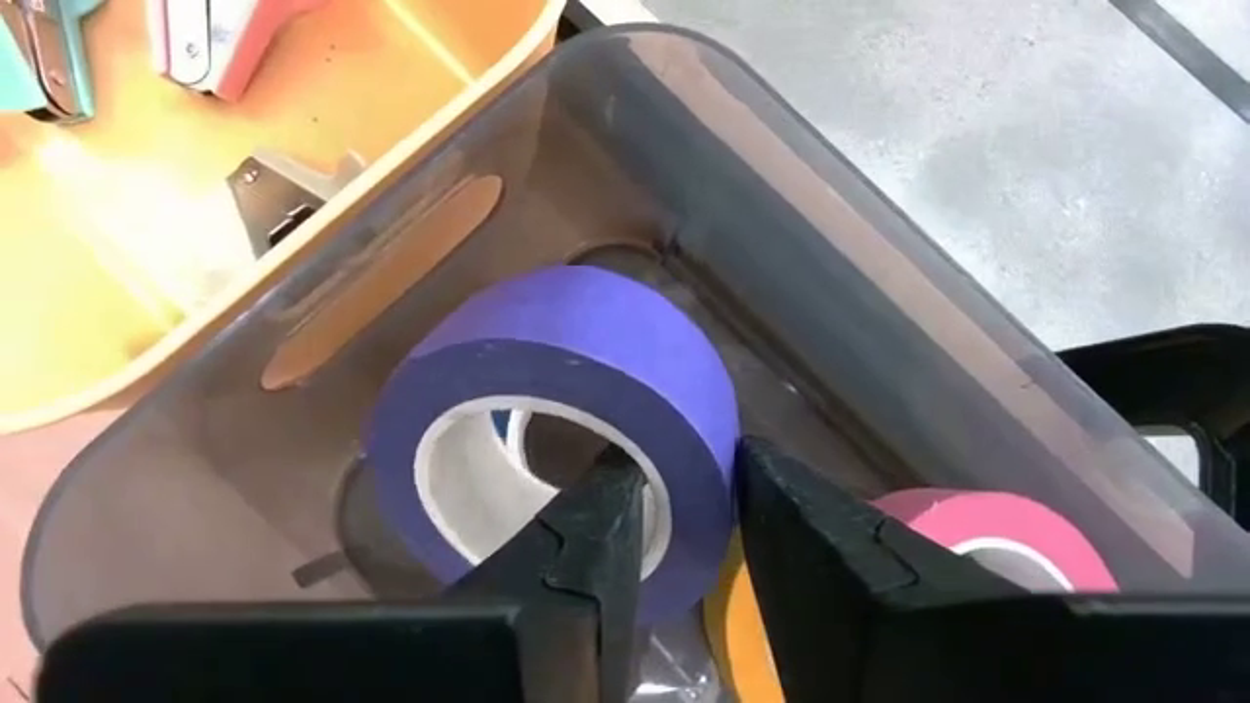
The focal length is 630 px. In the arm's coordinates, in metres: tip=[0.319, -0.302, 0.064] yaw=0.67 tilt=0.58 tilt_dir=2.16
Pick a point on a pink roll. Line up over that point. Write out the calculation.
Pink roll: pixel (997, 532)
Going straight down, the gripper lands at: (700, 457)
Error right in the image: about 0.063 m
Error up in the image: about -0.014 m
Image right, in the arm's axes = (cos(yaw), sin(yaw)) = (cos(0.67), sin(0.67)) = (0.784, 0.621)
Image up, in the arm's axes = (-sin(yaw), cos(yaw)) = (-0.621, 0.784)
Move = error right * image right + error up * image up = 0.063 * (0.784, 0.621) + (-0.014) * (-0.621, 0.784) = (0.058, 0.028) m
Goal = tip + move = (0.319, -0.302) + (0.058, 0.028) = (0.377, -0.274) m
Length of the move = sqrt(0.058^2 + 0.028^2) = 0.064 m
Already lined up (within 0.02 m)? 0.064 >= 0.02, so no
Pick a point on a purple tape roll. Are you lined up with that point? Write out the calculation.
Purple tape roll: pixel (569, 399)
Going straight down, the gripper lands at: (700, 457)
Error right in the image: about -0.021 m
Error up in the image: about 0.007 m
Image right, in the arm's axes = (cos(yaw), sin(yaw)) = (cos(0.67), sin(0.67)) = (0.784, 0.621)
Image up, in the arm's axes = (-sin(yaw), cos(yaw)) = (-0.621, 0.784)
Move = error right * image right + error up * image up = -0.021 * (0.784, 0.621) + 0.007 * (-0.621, 0.784) = (-0.021, -0.008) m
Goal = tip + move = (0.319, -0.302) + (-0.021, -0.008) = (0.298, -0.310) m
Length of the move = sqrt((-0.021)^2 + (-0.008)^2) = 0.022 m
Lined up (within 0.02 m)? 0.022 >= 0.02, so no
